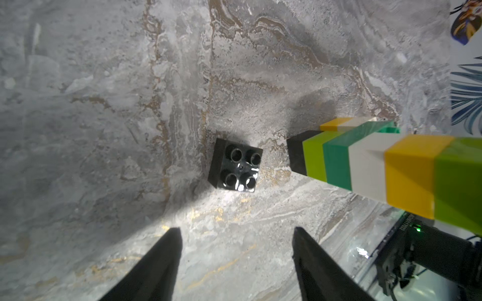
sideways offset of the black lego brick near (233, 173) from fingertips (millimetres; use signs: + is left):
+3
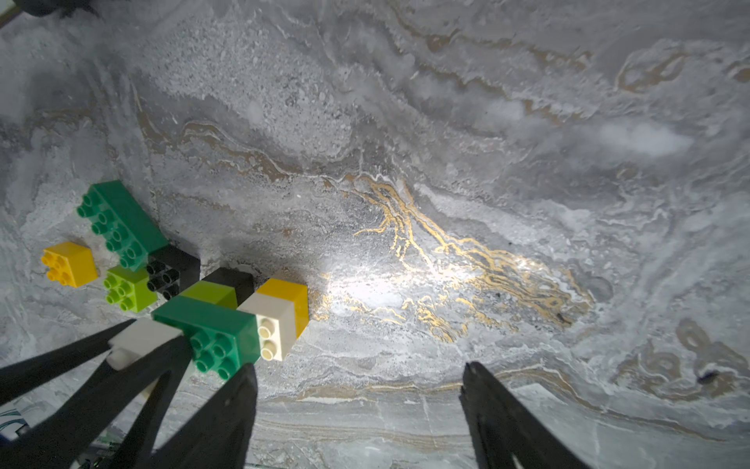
sideways offset of the green brick near (220, 329) from fingertips (millimetres; use signs: + is left):
+83
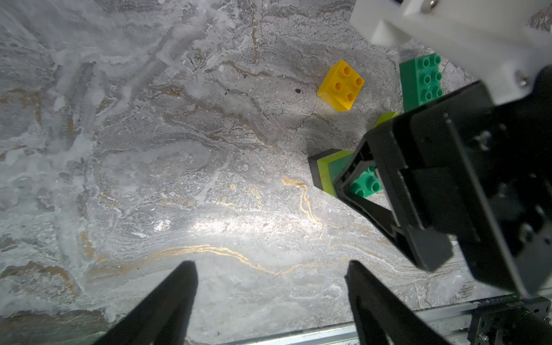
sideways offset of the yellow brick from fingertips (millimetres; use signs: + is left):
-65
